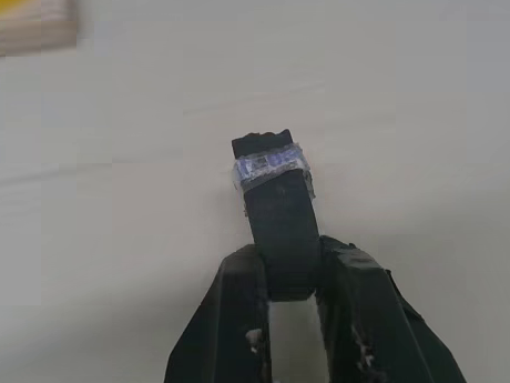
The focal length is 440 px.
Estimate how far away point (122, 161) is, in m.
0.157
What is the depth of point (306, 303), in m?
0.120
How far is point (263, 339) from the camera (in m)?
0.067
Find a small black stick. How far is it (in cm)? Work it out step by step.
Pixel: (275, 200)
Opposite edges: (249, 223), (313, 207)
Apparent span = √((313 - 249)² + (223 - 207)²) = 66 px
True span ≈ 1.4 cm
Depth = focal length · true span / apparent span = 440 · 1.4 / 66 = 9.3 cm
